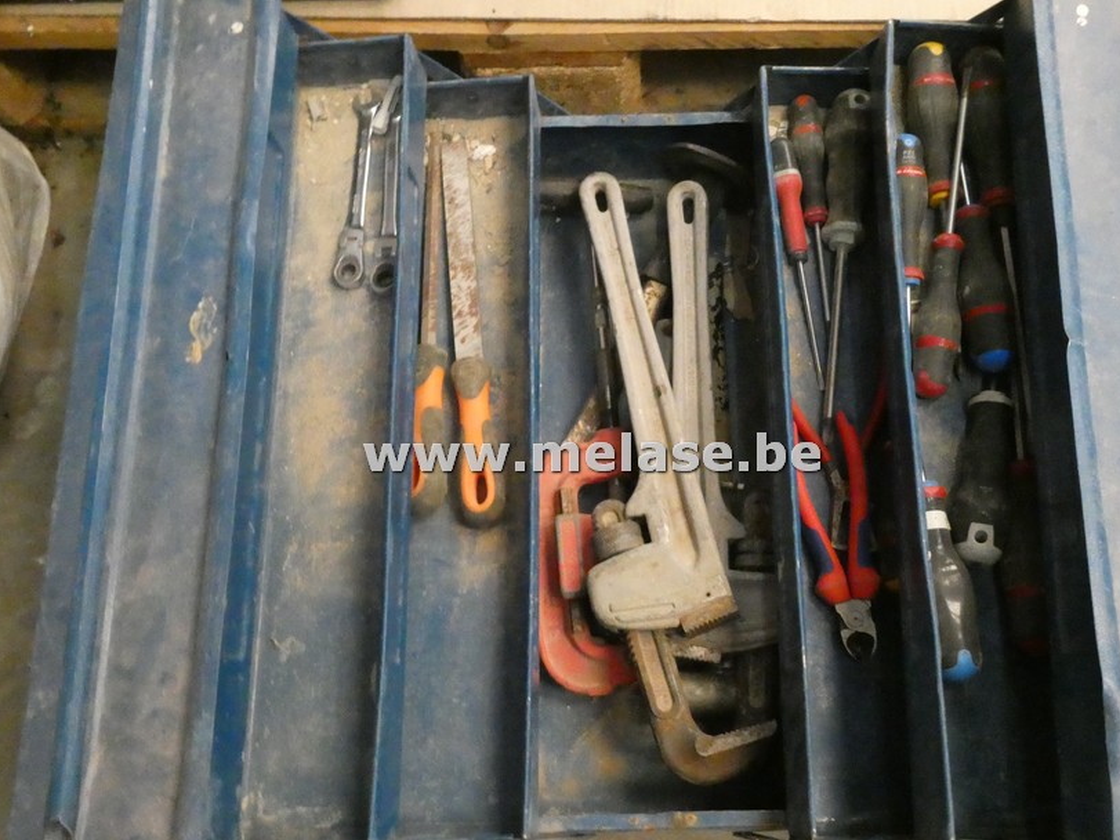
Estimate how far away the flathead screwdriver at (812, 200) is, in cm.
78.0
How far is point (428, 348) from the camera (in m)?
0.766
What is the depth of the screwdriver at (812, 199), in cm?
78.0
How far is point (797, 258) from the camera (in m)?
0.759
